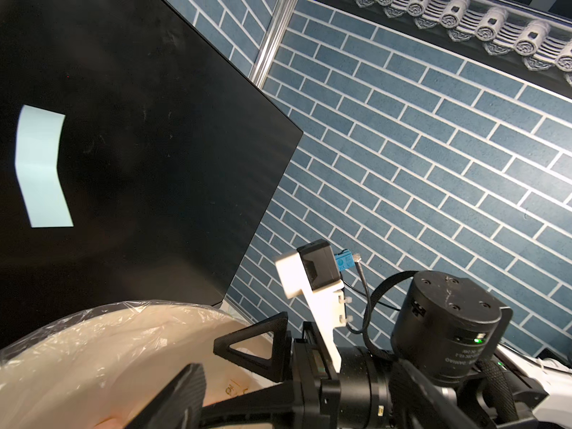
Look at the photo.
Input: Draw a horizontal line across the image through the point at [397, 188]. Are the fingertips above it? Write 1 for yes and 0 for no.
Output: 0
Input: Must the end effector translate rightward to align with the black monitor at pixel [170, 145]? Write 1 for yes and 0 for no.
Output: 0
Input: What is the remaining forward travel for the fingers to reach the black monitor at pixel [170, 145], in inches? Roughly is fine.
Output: Roughly 7 in
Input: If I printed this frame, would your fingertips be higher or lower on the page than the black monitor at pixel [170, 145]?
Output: Lower
